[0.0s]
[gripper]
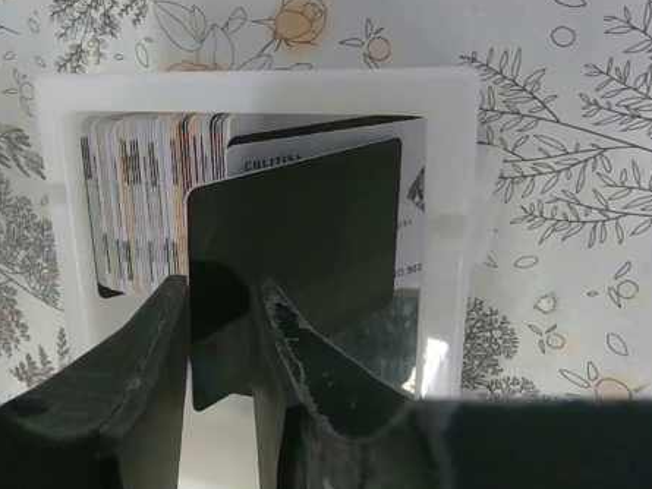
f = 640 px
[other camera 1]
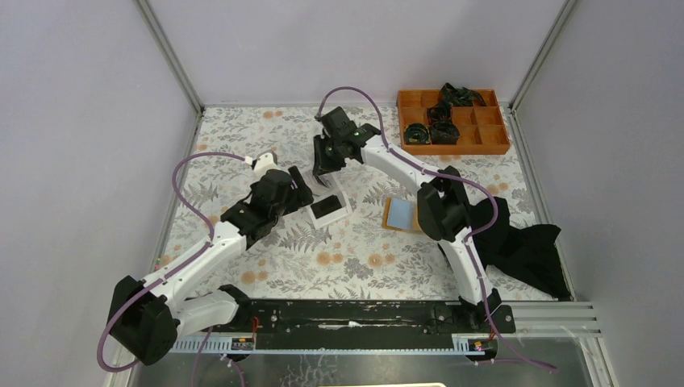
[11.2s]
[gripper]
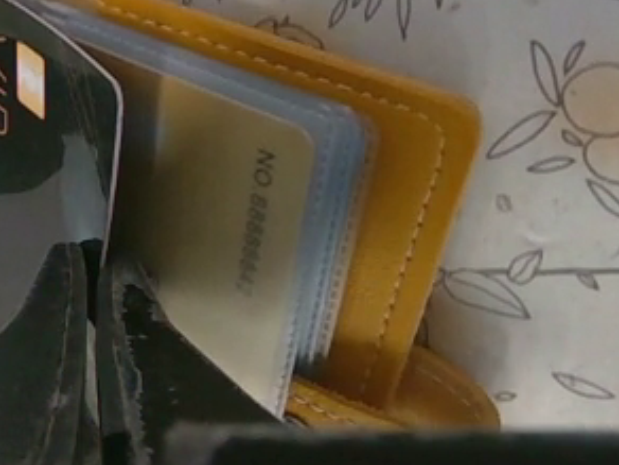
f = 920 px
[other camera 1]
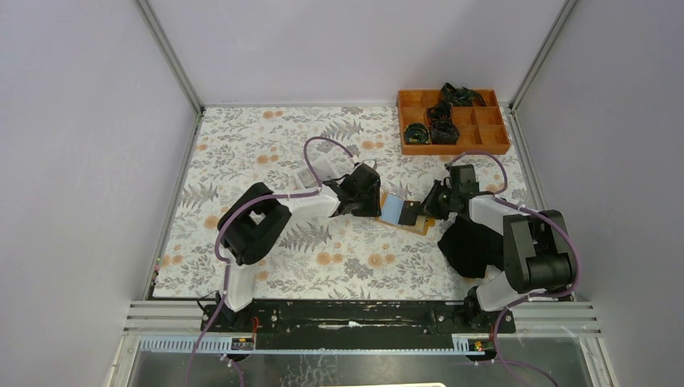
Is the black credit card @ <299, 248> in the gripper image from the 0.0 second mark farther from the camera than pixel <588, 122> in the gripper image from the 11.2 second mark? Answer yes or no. yes
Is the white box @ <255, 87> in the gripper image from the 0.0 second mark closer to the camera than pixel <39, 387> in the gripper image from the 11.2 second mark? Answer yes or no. no
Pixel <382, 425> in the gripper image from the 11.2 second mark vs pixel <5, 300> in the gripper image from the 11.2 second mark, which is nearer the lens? pixel <382, 425> in the gripper image from the 11.2 second mark
